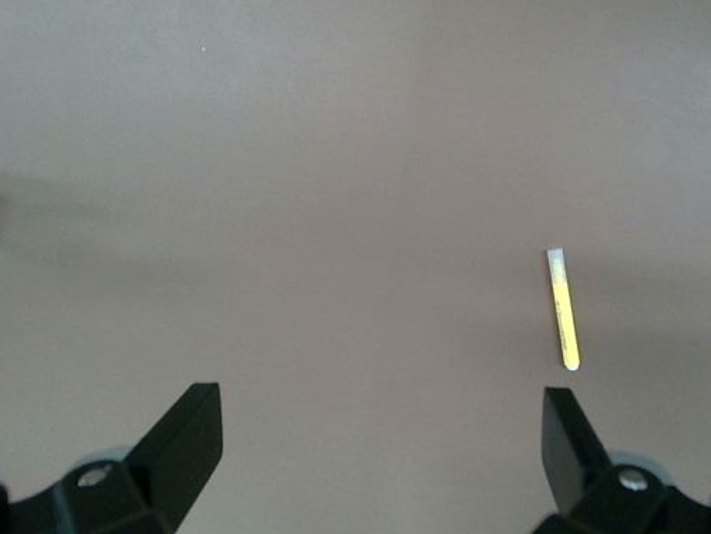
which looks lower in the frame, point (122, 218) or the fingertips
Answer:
The fingertips.
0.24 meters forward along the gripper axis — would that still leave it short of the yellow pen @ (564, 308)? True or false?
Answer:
True.
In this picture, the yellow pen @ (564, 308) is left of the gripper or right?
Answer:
right
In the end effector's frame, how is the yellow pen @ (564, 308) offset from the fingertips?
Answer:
Right 0.164 meters, down 0.103 meters and forward 0.404 meters.
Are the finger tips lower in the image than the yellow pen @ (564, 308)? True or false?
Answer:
True.
